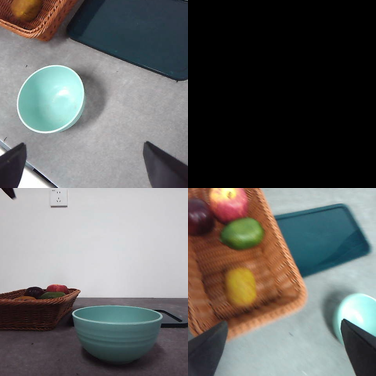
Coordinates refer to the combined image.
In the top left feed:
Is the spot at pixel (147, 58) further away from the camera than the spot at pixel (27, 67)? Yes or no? No.
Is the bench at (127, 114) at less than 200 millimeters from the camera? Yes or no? No.
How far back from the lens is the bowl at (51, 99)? 389 millimeters.
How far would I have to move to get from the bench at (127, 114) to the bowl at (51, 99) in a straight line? 144 millimeters.
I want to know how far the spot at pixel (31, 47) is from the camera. 458 millimeters.
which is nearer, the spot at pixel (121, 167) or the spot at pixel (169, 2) The spot at pixel (121, 167).
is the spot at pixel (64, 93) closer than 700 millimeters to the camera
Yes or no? Yes.
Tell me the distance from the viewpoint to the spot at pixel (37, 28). 389 millimeters.
